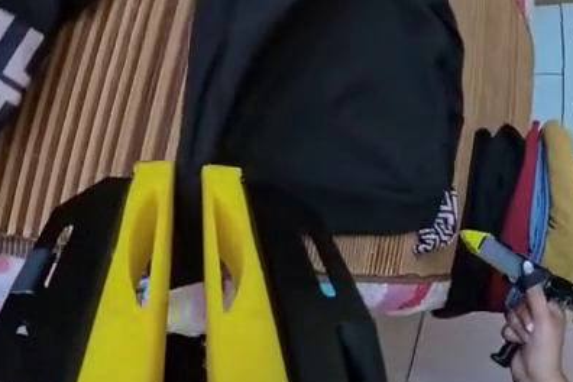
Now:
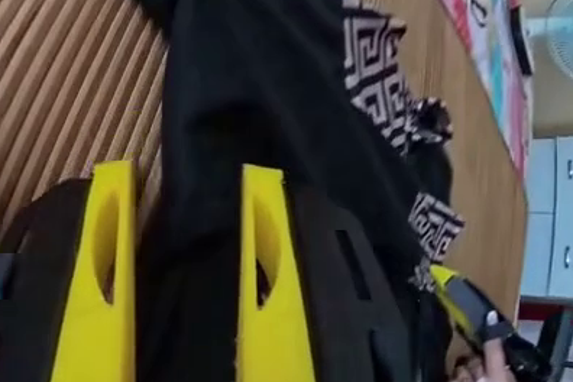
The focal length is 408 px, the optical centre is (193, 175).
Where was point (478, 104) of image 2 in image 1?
out of view
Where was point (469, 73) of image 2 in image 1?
out of view
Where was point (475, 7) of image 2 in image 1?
out of view
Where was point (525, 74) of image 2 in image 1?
out of view
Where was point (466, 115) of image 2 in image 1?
out of view
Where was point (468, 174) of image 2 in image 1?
out of view
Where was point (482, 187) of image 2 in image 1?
out of view
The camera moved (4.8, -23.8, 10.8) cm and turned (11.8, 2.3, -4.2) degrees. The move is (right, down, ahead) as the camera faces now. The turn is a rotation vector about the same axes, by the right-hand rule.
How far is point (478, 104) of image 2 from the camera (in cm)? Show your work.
Match in image 1: out of view, so can't triangulate
Depth ≈ 64.8 cm
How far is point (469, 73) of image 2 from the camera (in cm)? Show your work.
Match in image 1: out of view, so can't triangulate
Depth ≈ 61.7 cm
